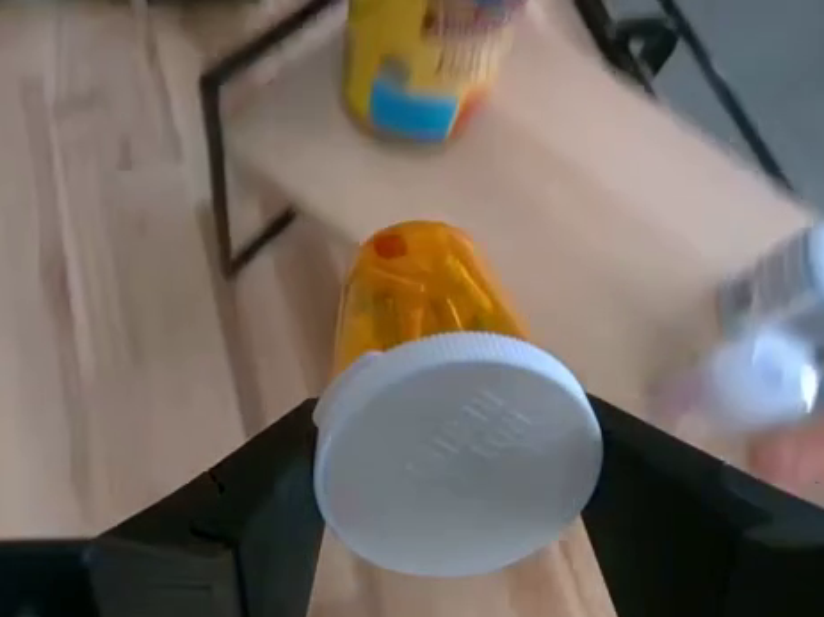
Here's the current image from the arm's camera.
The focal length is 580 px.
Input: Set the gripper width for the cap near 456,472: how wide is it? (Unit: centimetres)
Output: 4.3 cm
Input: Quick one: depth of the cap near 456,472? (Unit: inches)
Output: 3.4 in
